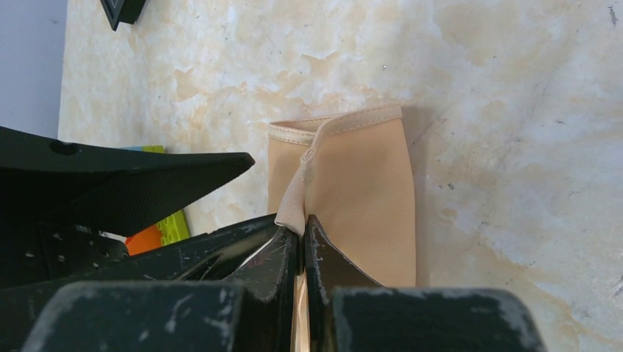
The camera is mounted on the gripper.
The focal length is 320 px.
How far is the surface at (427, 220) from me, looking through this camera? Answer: 16.0 cm, roughly.
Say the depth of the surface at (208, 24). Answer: It's 25.6 cm away.
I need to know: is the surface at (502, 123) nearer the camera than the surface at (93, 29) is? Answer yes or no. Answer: Yes.
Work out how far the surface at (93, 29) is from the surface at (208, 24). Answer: Roughly 24.7 cm.
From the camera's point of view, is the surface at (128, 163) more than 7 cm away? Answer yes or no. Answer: Yes.
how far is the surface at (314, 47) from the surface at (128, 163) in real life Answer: About 12.5 cm, straight-line.
